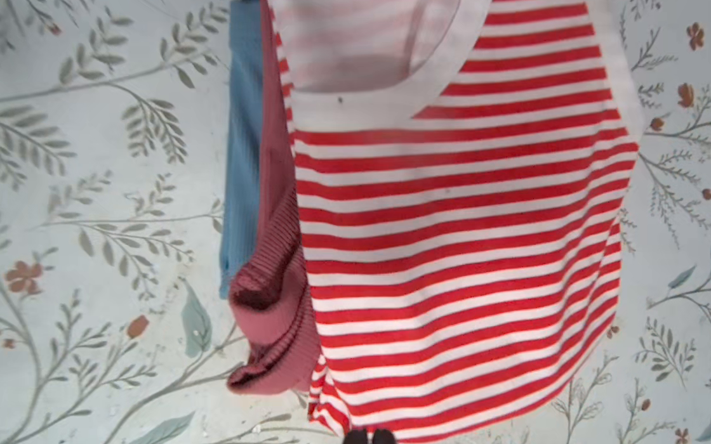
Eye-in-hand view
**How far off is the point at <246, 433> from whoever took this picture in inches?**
8.2

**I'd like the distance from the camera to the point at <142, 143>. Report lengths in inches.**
7.6

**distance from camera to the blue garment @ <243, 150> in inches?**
7.5

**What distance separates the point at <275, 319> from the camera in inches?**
6.4

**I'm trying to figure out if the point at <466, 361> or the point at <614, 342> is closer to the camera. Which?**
point at <466, 361>

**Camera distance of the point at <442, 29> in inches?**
6.5

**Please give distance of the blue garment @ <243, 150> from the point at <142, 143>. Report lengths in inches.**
1.8

